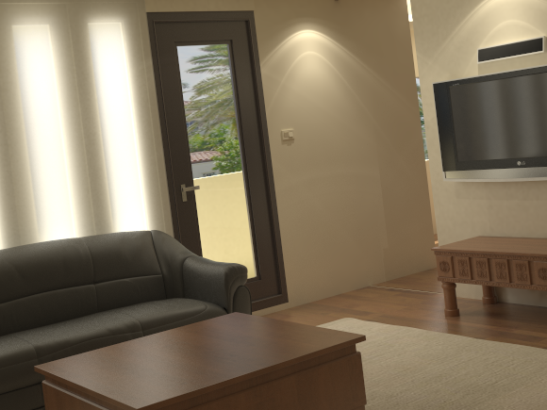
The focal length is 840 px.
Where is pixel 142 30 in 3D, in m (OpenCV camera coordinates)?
(-0.97, -1.30, 6.13)

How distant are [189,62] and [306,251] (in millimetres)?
1872

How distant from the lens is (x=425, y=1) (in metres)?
6.46

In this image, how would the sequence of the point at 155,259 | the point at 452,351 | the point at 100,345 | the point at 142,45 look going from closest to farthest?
the point at 100,345 → the point at 452,351 → the point at 155,259 → the point at 142,45

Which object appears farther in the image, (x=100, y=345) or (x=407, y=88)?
(x=407, y=88)

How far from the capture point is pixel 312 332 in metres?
4.06

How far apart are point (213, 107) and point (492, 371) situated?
3032 mm

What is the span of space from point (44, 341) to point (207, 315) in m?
1.05

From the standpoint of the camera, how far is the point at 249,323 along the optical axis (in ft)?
14.4

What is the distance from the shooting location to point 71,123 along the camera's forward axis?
228 inches

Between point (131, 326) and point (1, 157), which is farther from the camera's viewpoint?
point (1, 157)

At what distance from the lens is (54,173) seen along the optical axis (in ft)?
18.7

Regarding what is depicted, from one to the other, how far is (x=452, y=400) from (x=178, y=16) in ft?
11.6

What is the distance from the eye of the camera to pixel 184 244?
639 centimetres

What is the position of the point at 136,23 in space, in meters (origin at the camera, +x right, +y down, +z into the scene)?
(-1.02, -1.35, 6.09)

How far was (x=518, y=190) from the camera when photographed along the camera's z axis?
607cm

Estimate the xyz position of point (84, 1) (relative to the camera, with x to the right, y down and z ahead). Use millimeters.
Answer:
(-1346, -1450, 5838)

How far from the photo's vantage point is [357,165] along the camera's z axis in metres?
7.45

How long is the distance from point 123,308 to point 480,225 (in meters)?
2.78

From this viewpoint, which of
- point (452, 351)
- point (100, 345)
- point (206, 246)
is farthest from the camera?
point (206, 246)

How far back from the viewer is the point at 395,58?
7.75 metres

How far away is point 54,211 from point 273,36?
241 centimetres

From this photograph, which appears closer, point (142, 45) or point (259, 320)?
point (259, 320)
